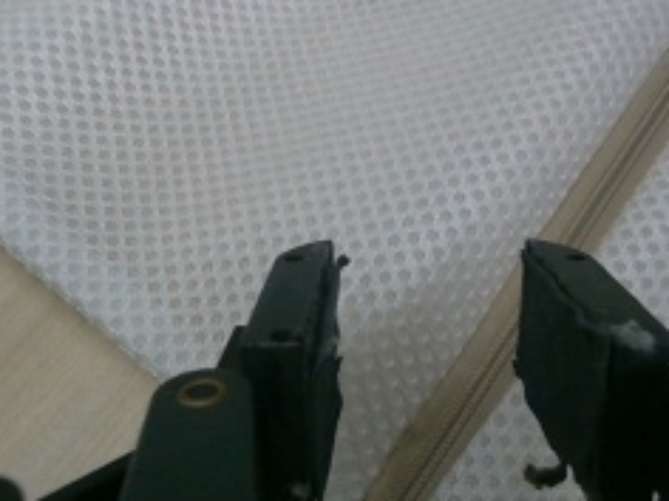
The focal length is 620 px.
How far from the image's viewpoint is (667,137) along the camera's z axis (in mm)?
152

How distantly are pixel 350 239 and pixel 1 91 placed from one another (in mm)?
95

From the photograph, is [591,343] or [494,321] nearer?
[591,343]

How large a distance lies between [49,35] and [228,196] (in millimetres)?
68

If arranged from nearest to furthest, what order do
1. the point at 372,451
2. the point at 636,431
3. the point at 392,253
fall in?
the point at 636,431 < the point at 372,451 < the point at 392,253

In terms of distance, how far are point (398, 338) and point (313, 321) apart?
54mm

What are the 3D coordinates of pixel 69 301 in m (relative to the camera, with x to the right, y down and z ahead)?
(-0.057, 0.011, 0.138)

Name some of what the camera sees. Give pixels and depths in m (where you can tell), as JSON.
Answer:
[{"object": "zipper", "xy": [630, 162], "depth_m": 0.151}, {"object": "mesh", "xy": [177, 120]}]

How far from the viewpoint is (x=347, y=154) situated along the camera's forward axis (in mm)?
155

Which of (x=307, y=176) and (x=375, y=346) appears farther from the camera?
(x=307, y=176)

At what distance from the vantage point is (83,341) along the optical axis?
0.136m

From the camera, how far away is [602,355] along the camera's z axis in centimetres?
6.8

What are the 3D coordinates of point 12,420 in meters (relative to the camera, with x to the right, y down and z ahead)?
(-0.065, 0.034, 0.129)

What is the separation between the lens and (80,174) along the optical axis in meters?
0.152

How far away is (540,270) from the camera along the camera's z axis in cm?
8.7

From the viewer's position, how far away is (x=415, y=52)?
171 millimetres

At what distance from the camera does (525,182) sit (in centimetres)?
14.8

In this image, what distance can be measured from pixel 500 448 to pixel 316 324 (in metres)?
0.049
